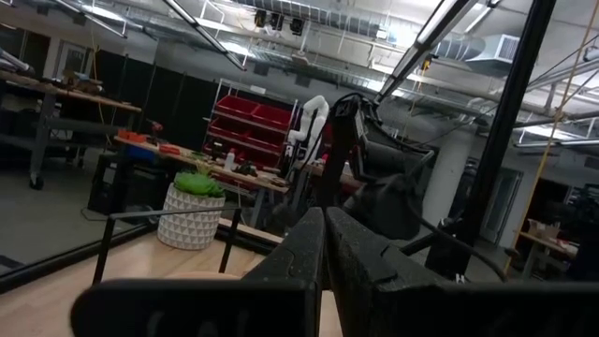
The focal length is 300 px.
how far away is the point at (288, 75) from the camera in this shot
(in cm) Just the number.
472.9
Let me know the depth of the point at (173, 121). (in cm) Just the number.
392.4
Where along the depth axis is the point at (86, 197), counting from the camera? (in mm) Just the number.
3148
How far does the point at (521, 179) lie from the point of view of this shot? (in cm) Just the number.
438.2
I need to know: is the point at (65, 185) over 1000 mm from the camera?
Yep.
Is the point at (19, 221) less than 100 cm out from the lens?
Nope.
